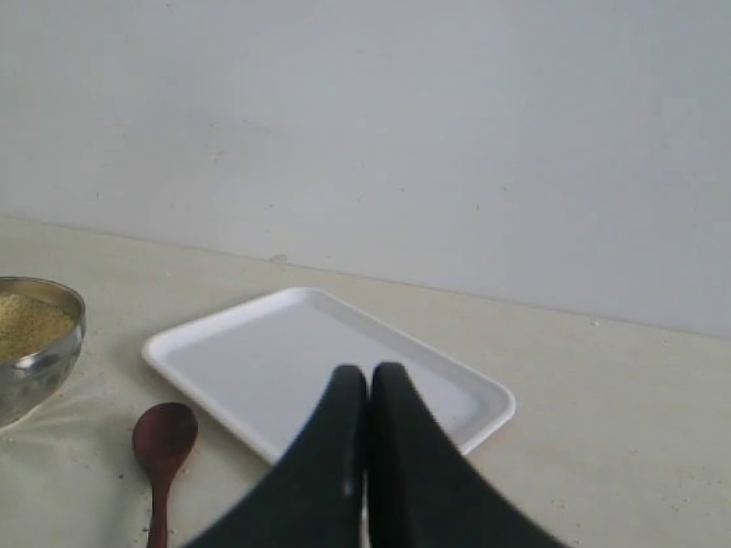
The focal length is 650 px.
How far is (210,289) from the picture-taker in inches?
25.98

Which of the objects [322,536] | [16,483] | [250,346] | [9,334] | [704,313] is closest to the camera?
[322,536]

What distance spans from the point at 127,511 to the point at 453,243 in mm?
406

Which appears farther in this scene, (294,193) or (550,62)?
(294,193)

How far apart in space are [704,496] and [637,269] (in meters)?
0.257

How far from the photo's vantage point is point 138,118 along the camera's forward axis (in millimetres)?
691

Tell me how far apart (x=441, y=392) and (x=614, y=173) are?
0.273 meters

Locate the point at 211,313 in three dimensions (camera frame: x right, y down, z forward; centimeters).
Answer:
(-14.4, 3.7, 61.5)

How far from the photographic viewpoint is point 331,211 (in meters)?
0.692

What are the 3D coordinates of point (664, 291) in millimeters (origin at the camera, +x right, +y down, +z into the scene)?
(301, 17, 654)

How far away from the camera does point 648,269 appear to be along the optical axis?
64.7 centimetres

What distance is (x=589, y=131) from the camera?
599 mm

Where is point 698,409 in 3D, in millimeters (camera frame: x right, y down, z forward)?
(276, 112, 545)

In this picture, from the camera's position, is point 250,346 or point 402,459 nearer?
point 402,459

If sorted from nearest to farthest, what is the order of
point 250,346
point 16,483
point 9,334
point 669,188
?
1. point 16,483
2. point 9,334
3. point 250,346
4. point 669,188

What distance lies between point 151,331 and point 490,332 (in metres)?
0.314

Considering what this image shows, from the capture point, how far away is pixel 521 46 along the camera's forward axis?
0.578 m

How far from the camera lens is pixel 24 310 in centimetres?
49.1

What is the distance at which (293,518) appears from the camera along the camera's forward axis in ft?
0.235

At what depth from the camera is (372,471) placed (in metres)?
0.101

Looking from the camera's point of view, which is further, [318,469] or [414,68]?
[414,68]

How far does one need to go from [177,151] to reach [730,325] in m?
0.600

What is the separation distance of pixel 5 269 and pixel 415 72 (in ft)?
1.477
